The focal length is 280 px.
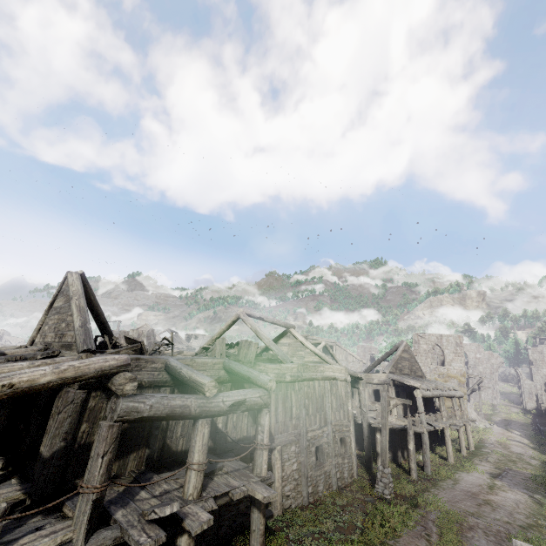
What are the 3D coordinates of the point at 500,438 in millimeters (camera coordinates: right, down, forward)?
(24121, 17730, 29229)

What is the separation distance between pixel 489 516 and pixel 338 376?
8836 mm

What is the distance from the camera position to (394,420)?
1997cm

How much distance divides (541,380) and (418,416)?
156 ft

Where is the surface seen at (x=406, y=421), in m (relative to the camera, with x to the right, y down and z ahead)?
(9.64, 10.82, 19.97)

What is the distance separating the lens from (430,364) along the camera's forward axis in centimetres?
3764

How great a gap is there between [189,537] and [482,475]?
2167 centimetres

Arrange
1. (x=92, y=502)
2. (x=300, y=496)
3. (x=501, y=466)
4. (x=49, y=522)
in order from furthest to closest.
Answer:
(x=501, y=466) > (x=300, y=496) > (x=49, y=522) > (x=92, y=502)

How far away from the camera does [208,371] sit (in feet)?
32.4

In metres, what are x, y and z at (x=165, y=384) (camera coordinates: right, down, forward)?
(-3.36, 3.52, 8.63)

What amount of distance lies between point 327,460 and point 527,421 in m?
44.4

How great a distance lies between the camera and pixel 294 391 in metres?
13.2

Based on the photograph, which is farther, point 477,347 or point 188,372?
point 477,347

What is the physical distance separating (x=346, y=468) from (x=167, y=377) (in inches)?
477

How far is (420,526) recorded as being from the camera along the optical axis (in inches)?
437

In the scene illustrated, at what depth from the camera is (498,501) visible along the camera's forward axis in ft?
47.7

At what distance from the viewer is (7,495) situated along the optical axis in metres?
5.99

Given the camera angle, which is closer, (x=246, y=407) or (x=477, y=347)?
(x=246, y=407)

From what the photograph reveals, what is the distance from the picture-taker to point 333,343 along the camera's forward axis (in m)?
46.5

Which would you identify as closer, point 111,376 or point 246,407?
point 111,376

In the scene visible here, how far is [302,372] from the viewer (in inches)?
551

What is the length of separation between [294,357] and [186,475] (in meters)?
13.6

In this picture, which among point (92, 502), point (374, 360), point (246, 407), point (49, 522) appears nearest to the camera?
point (92, 502)
